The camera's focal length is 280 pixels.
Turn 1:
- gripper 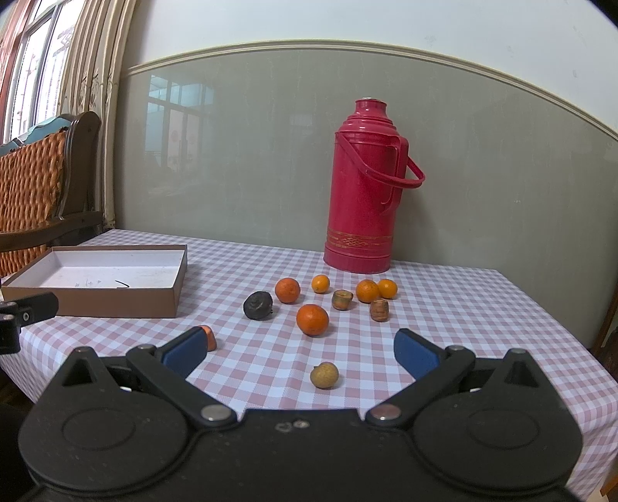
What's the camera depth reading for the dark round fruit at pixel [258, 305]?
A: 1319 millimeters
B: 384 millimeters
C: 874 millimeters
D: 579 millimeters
B
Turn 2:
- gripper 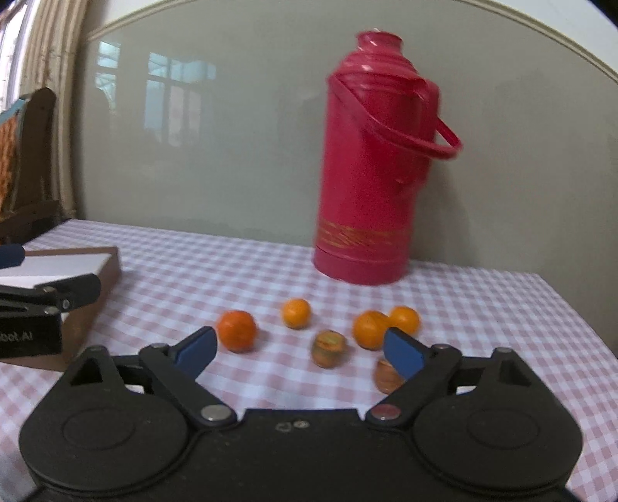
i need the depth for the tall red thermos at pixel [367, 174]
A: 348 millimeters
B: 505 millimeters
A
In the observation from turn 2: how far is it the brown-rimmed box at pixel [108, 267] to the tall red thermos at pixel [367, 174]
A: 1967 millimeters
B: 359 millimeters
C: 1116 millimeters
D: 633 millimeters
B
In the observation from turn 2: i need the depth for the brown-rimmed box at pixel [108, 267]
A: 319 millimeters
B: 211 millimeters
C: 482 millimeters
A
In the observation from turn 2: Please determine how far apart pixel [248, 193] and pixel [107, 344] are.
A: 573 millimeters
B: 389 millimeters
B
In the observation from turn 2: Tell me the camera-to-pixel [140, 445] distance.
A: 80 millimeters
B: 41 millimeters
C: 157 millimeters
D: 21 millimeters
B
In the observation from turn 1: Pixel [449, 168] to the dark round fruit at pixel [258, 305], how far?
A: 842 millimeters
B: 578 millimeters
B
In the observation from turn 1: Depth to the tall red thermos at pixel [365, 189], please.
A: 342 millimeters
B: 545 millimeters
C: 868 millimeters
B
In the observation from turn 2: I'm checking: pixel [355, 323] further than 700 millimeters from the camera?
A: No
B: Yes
A
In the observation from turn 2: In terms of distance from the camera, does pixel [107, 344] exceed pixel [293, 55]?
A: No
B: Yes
A
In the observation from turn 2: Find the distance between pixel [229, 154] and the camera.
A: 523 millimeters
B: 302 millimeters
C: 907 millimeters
A
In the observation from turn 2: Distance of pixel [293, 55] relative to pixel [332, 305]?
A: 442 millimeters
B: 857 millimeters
A
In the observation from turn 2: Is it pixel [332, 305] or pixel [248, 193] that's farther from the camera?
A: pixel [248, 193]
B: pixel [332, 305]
A
